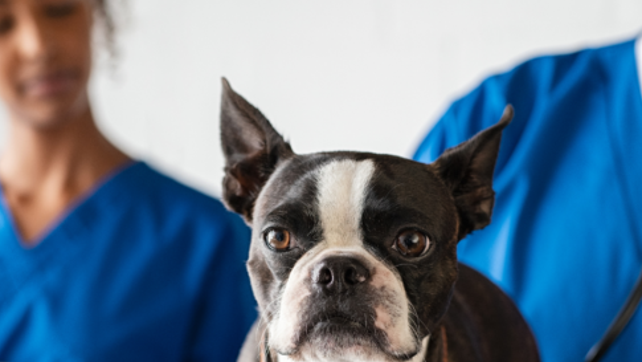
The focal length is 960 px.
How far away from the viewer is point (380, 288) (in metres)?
0.51

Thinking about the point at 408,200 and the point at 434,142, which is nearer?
the point at 408,200

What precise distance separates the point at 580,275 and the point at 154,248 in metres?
0.69

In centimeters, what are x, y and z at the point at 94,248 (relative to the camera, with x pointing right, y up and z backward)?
(-35, -10, -148)

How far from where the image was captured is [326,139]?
6.09 ft

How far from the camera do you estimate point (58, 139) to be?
5.08 ft

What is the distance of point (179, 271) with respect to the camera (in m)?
1.45

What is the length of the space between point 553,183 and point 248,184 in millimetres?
560

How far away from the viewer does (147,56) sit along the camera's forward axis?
6.73 feet

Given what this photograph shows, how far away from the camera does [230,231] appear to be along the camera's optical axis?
4.80 feet

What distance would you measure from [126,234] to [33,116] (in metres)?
0.23

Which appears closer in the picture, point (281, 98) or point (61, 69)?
point (61, 69)

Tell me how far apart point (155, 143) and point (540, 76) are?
1113 mm

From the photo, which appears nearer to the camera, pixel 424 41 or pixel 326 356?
pixel 326 356

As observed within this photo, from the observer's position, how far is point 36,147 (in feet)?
5.11

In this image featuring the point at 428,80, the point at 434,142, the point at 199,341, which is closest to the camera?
the point at 434,142

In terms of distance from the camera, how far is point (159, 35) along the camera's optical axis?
2.05 metres

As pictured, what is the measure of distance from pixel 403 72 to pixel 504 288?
0.84 m

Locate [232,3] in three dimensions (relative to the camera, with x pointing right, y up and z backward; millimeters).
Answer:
(-178, 355, -1972)

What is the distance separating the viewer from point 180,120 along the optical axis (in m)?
2.03

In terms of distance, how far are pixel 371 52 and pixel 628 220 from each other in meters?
0.90

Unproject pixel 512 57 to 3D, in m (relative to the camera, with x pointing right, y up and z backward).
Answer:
(0.35, 0.22, -1.77)

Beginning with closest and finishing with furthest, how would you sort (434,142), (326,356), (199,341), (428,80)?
(326,356), (434,142), (199,341), (428,80)
